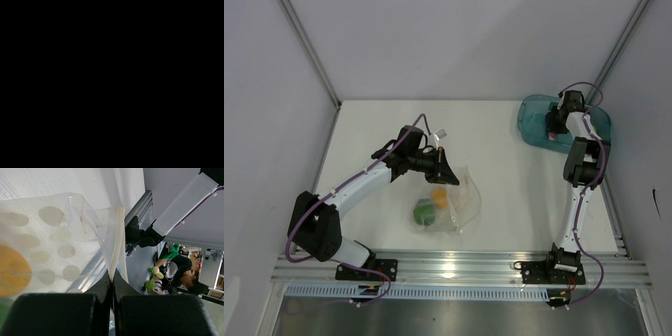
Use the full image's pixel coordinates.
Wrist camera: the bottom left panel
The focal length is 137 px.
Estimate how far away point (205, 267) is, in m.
1.007
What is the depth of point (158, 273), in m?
1.009
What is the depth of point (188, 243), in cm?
78.1
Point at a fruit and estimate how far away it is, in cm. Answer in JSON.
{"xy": [12, 271], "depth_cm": 24.3}
